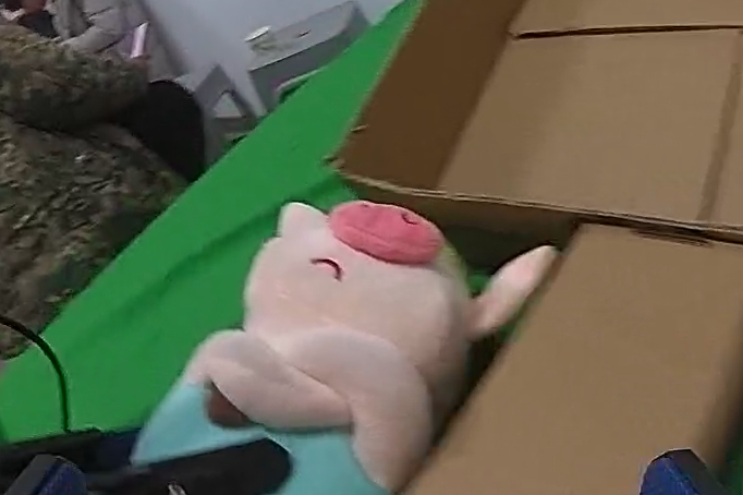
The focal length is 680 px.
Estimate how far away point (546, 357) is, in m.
0.246
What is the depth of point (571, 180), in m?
0.345
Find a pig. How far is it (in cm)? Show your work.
Location: (344, 363)
Edge pixels: (197, 350), (403, 488)
Apparent size = sqrt((403 - 197)^2 + (488 - 350)^2) = 248 px
Physical size ≈ 9.0 cm
Depth = focal length * physical size / apparent size = 680 * 9.0 / 248 = 24.7 cm
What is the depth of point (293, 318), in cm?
25.4
